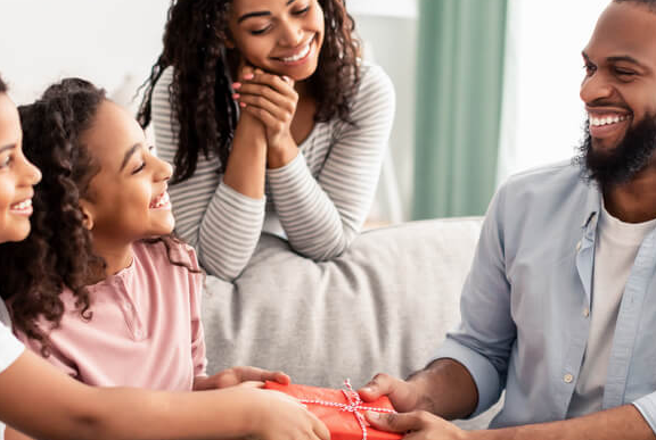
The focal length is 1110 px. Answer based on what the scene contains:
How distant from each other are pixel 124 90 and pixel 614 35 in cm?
173

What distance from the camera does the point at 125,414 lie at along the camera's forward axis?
1.24 metres

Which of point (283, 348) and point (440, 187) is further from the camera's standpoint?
point (440, 187)

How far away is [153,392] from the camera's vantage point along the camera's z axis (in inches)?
50.0

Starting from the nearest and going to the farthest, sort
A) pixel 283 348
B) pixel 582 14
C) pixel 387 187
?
pixel 283 348, pixel 582 14, pixel 387 187

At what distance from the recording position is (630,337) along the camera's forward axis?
1.59 meters

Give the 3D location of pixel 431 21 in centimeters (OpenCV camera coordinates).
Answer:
(41, -79, 444)

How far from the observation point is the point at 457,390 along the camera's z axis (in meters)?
1.74

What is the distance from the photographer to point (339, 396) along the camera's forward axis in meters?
1.54

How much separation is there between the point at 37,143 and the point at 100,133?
0.09 meters

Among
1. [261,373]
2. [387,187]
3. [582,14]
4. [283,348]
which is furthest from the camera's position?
[387,187]

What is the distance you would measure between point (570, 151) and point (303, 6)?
5.61ft

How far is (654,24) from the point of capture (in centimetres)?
162

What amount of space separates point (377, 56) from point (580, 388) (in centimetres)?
320

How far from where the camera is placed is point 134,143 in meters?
1.55

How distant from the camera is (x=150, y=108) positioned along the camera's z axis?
228cm

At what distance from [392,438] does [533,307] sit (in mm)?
336

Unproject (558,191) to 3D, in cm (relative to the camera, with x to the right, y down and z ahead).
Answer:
(37, -5, 177)

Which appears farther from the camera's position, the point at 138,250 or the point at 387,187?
the point at 387,187

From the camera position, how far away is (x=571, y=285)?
1674 mm

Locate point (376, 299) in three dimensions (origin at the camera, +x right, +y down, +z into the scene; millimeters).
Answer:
(92, 151, 2100)

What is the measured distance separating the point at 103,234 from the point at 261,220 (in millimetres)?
532

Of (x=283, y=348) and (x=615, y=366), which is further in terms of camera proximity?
(x=283, y=348)
